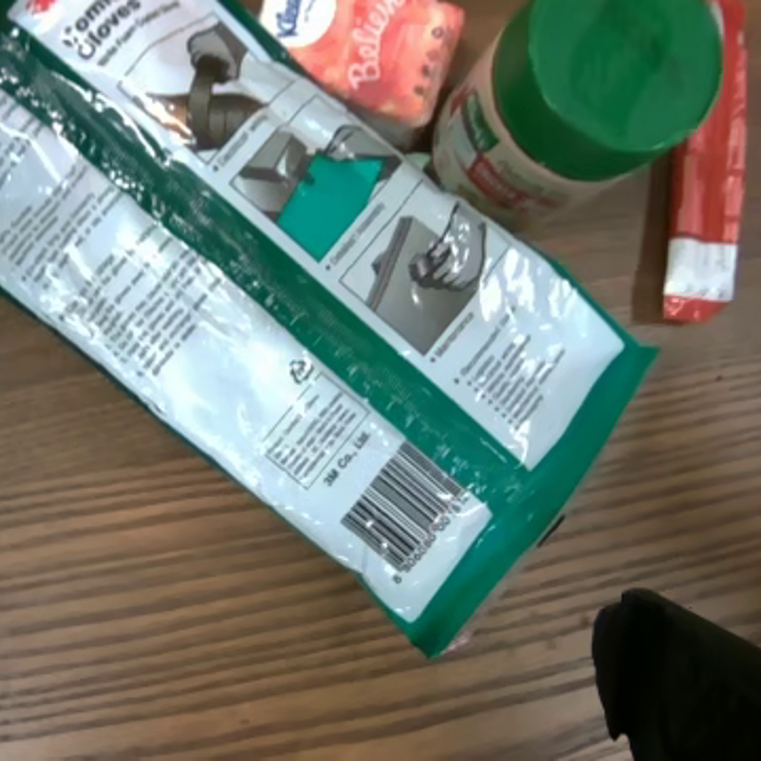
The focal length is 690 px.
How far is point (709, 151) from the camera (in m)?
0.29
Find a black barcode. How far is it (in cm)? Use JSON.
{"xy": [406, 508], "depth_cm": 23.6}
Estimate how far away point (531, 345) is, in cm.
23.8
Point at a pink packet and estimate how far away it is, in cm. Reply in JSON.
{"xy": [379, 43], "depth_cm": 25.5}
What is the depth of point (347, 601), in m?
0.26
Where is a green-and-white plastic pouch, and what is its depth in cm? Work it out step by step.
Location: (239, 318)
Edge pixels: (123, 388), (352, 116)
Span in pixels = √((352 − 123)² + (388 − 116)²) = 356 px
Physical span ≈ 12.0 cm
Depth = focal length × physical span / span in pixels = 690 × 12.0 / 356 = 23.3 cm
